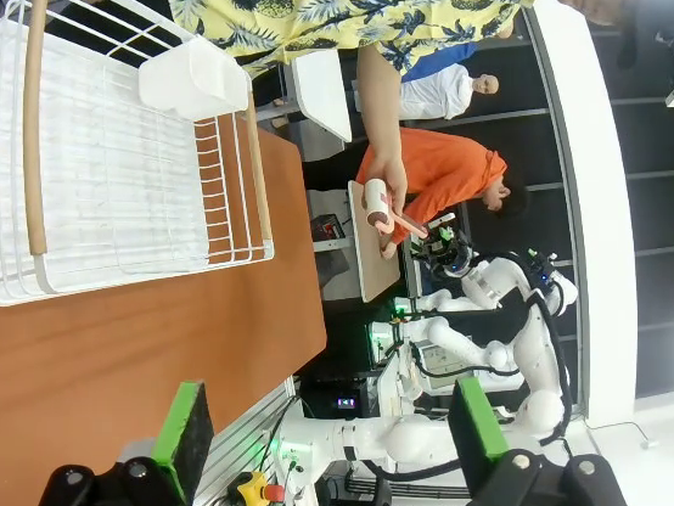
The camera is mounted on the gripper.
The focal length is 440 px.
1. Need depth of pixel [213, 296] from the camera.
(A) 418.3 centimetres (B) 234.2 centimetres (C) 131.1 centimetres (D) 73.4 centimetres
D
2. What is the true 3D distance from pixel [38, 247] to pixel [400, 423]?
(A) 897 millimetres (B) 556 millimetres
A
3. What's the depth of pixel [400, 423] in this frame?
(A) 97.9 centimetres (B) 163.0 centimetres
A
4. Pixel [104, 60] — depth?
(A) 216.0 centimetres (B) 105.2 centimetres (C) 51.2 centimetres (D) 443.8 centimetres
C
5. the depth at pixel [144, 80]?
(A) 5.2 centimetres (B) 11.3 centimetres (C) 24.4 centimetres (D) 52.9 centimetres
D
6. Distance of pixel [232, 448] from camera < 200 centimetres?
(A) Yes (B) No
A
